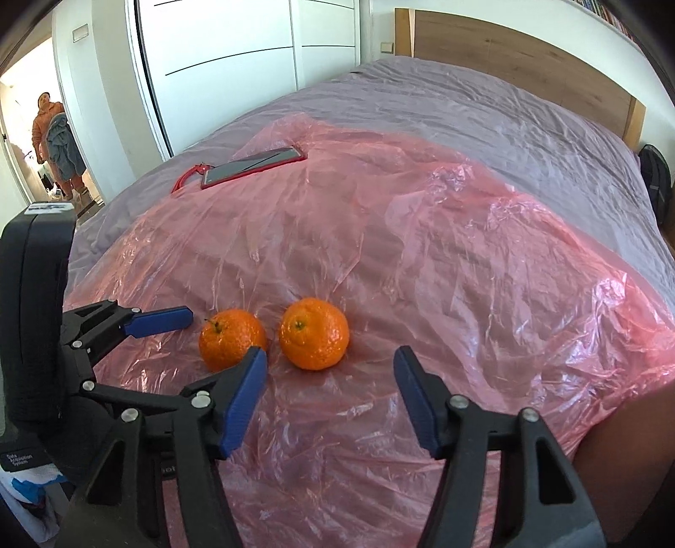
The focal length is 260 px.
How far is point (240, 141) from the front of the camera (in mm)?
421

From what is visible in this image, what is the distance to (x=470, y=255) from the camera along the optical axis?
0.194 metres

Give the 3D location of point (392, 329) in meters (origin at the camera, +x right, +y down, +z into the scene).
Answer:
(0.042, 0.031, 0.167)

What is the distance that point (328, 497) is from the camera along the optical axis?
108 millimetres

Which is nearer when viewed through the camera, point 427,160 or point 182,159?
point 427,160

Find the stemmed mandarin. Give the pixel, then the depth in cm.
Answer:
[232, 344], 15.0 cm

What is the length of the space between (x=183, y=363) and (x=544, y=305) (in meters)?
0.289

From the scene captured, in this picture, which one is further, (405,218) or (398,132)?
(398,132)

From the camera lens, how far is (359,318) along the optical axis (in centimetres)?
17.4

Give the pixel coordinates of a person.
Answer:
[44,121]

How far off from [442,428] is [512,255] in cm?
19.3

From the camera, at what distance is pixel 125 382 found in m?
0.150

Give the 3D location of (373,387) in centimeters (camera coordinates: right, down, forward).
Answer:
(2.6, 6.3, 14.7)

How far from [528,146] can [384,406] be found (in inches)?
25.42

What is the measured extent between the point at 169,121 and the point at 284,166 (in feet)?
2.142

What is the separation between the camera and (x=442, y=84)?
0.748 metres

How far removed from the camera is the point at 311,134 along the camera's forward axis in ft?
1.273

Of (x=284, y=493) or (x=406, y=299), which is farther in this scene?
(x=406, y=299)

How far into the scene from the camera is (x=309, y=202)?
0.242 m

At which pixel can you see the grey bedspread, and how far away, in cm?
(464, 105), 59.1 cm
